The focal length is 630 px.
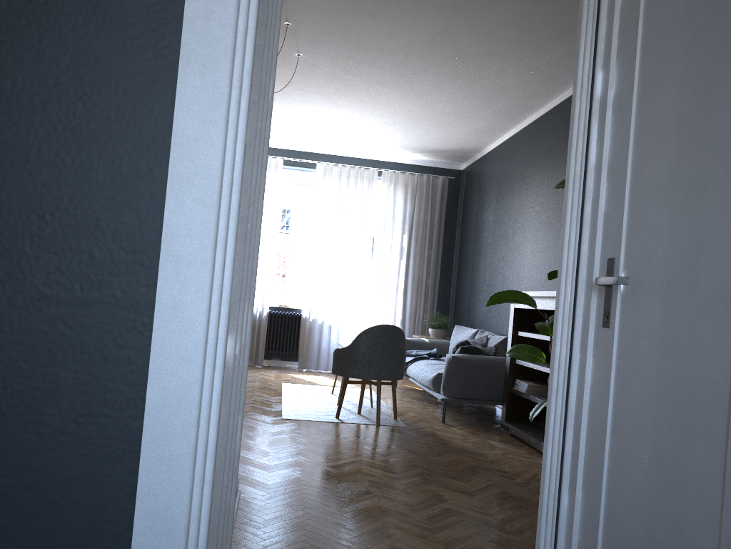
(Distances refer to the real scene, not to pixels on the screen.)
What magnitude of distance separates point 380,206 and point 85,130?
7732 millimetres

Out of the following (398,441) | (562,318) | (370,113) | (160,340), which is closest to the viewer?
(160,340)

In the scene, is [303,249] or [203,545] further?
[303,249]

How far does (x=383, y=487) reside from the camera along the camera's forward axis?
338cm

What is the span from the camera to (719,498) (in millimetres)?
1365

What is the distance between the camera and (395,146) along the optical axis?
818 cm

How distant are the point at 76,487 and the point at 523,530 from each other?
95.3 inches

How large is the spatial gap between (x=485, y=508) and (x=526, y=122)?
4543mm

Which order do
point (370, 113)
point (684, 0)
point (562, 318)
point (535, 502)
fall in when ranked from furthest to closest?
point (370, 113) > point (535, 502) > point (562, 318) > point (684, 0)

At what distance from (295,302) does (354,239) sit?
120 centimetres

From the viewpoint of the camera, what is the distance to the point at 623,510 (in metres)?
1.72

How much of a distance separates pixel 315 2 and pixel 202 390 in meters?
4.01

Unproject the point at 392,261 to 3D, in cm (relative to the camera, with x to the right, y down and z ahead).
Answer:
(36, -32, 857)

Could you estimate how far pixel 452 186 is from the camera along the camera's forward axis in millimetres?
8926

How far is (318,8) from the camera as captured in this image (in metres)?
4.45

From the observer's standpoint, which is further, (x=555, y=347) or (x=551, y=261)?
(x=551, y=261)

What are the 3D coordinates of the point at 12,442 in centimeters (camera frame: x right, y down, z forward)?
(-52, 23, 93)

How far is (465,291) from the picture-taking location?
27.0 feet

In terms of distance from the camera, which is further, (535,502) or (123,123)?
(535,502)

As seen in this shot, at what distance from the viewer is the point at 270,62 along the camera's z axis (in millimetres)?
1919

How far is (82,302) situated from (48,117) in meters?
0.28

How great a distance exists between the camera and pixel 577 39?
2.09 m

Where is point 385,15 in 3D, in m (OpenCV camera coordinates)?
(0.14, -1.90, 4.47)
